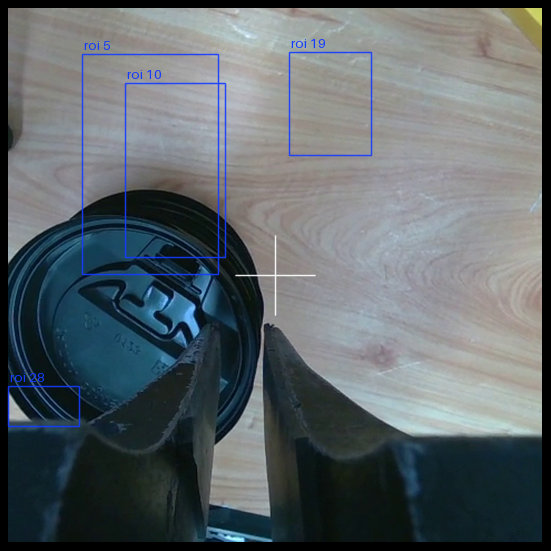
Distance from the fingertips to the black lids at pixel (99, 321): five centimetres.
